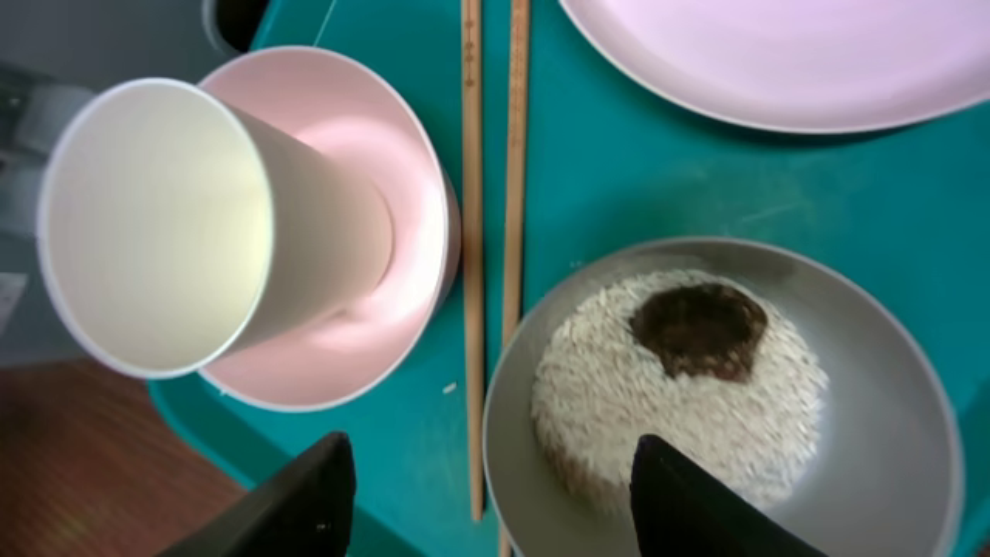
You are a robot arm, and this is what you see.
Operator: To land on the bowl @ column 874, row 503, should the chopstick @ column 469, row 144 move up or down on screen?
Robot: down
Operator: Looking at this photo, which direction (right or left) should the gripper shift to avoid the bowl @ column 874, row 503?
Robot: left
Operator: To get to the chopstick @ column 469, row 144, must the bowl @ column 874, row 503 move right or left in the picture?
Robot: left
